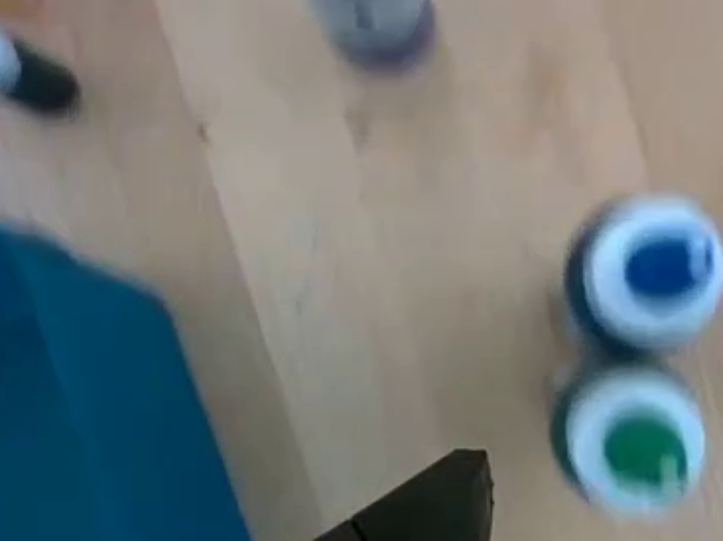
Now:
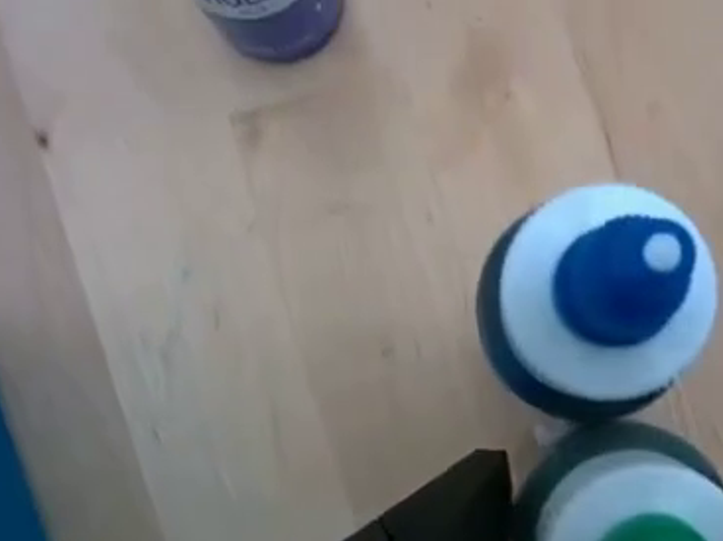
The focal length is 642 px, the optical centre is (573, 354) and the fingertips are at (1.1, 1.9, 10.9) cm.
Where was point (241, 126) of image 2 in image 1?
[354, 124]
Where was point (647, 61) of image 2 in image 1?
[673, 73]
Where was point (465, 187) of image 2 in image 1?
[529, 174]
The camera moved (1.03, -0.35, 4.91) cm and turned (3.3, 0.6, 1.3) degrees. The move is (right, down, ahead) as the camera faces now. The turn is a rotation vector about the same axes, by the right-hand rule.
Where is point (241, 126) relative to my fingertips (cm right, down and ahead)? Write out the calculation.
In image 1: (354, 124)
Lens distortion: small
Corrected for the turn = (354, 124) rotated by (-3.3, -0.6, -1.3) degrees = (346, 169)
Disparity in x = 346 - 241 = 105 px
Pixels from centre = 346 - 573 = -227 px
Depth = (focal length * move right - pixels from centre * move ahead) / disparity = (642 * 1.03 - (-227) * 4.91) / 105 = (661.26 - (-1114.57)) / 105 = 1775.83 / 105 = 16.9 cm
Right of the camera: about -8.9 cm
Down from the camera: about -6.1 cm
Offset = (right, down, depth) - fingertips = (-8.9, -6.1, 16.9) - (1.1, 1.9, 10.9) = (-10.0, -8.0, 6.0) cm
Between the fingers? no
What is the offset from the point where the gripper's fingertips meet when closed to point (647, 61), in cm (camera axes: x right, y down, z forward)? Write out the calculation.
In image 1: (673, 73)
Lens distortion: small
Corrected for the turn = (673, 73) rotated by (-3.3, -0.6, -1.3) degrees = (658, 114)
Disparity in y = 114 - 61 = 53 px
Pixels from centre = 114 - 354 = -240 px
Depth = (focal length * move down - pixels from centre * move ahead) / disparity = (642 * (-0.35) - (-240) * 4.91) / 53 = (-224.7 - (-1178.4)) / 53 = 953.7 / 53 = 18.0 cm
Right of the camera = (x - centre x) * depth / focal length = (647 - 573) * 18.0 / 642 = 2.1 cm
Down from the camera = (y - centre y) * depth / focal length = (61 - 354) * 18.0 / 642 = -8.2 cm
Offset = (right, down, depth) - fingertips = (2.1, -8.2, 18.0) - (1.1, 1.9, 10.9) = (1.0, -10.1, 7.1) cm
Between the fingers? no
